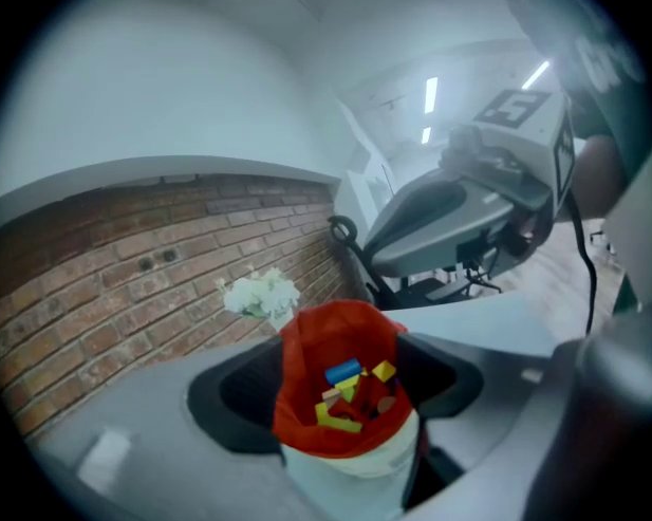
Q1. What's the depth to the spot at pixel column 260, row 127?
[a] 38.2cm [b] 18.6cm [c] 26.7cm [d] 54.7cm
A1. [d]

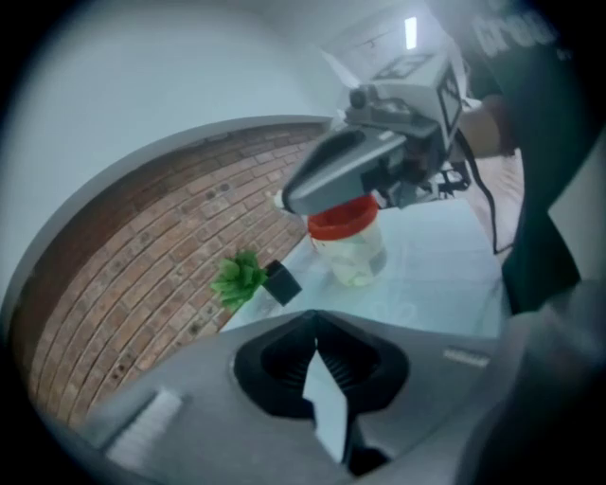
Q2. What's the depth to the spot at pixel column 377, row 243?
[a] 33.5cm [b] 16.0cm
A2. [a]

